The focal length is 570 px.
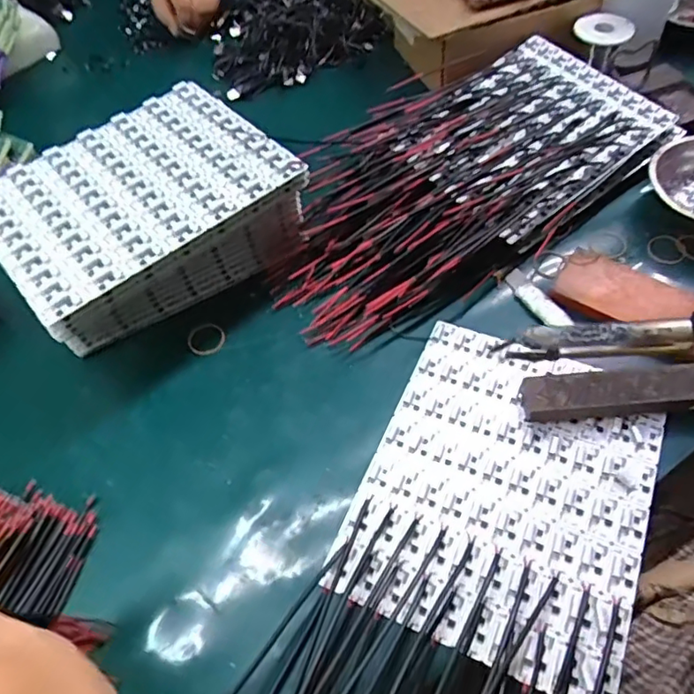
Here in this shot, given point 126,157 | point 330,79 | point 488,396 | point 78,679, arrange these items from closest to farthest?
point 78,679
point 488,396
point 126,157
point 330,79

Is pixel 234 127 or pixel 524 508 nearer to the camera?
pixel 524 508

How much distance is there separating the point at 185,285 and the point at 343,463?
0.228 m

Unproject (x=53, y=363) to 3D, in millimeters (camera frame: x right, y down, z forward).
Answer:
(-270, 15, 535)

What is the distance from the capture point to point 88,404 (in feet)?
1.661

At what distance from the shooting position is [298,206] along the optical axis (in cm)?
54.7

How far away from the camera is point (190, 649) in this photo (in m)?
0.385

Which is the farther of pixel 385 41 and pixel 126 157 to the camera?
pixel 385 41

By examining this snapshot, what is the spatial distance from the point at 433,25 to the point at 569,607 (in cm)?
64.8

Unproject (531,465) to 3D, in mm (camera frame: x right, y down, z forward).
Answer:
(140, 90, 431)

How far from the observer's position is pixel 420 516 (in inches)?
16.46

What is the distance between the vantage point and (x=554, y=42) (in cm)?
65.2

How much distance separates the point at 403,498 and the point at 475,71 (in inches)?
19.27

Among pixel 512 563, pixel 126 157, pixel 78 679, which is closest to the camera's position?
pixel 78 679

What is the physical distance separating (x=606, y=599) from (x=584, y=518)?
2.10 inches

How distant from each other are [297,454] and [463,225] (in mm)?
266

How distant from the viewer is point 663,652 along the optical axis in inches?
15.31

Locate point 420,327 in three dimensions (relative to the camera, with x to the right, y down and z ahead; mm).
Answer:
(67, -18, 518)

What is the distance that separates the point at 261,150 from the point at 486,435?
0.314m

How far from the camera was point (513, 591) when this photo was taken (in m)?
0.383

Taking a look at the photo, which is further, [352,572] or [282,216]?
[282,216]

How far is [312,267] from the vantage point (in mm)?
558

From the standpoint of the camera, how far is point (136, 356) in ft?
1.752
